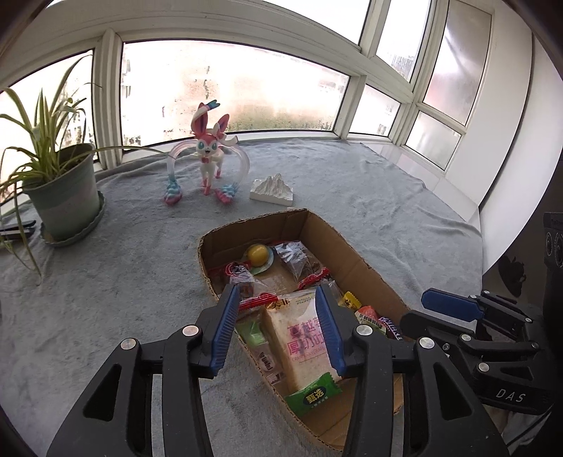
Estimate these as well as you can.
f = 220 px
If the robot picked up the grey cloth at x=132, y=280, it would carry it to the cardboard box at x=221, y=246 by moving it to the right in the frame.
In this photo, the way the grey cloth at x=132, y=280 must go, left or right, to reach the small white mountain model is right.
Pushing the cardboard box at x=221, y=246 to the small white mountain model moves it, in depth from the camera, farther
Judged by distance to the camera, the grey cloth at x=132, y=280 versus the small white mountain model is closer.
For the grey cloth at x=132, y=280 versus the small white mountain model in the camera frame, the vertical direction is down.
